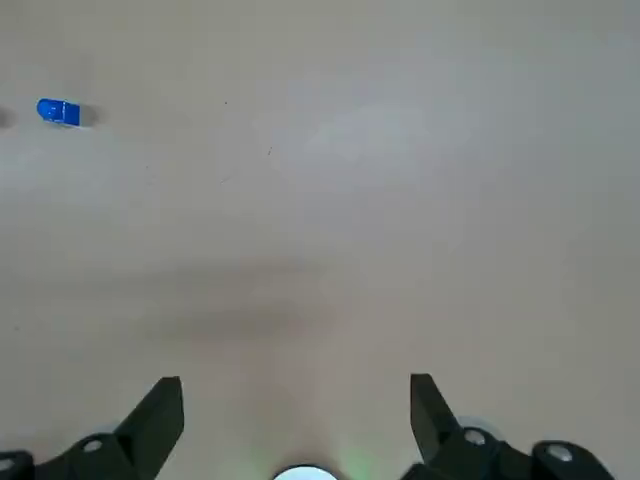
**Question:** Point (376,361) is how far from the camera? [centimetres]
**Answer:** about 66.9 cm

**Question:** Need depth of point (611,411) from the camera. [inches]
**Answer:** about 27.2 in

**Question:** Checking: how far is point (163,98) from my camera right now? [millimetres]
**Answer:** about 601 mm

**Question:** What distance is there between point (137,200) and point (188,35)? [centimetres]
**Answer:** about 26.8 cm

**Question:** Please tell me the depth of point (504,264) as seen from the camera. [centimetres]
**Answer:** about 65.1 cm

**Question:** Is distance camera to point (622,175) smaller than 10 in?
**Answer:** no

